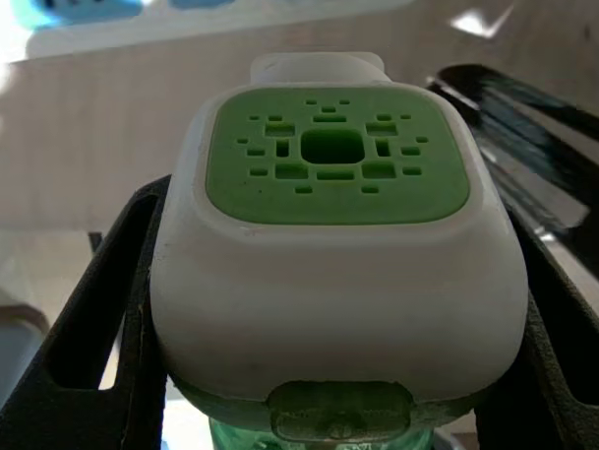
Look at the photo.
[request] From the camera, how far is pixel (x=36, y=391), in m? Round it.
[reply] 0.08 metres.
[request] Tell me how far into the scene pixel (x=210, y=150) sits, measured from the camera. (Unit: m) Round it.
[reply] Estimated at 0.09 metres.
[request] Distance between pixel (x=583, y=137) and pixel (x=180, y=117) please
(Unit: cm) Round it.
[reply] I get 12 centimetres.
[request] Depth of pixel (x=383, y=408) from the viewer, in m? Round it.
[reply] 0.08 metres or so.
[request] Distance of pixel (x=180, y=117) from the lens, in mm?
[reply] It's 217 millimetres away.
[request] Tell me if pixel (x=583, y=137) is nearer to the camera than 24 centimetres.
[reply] Yes
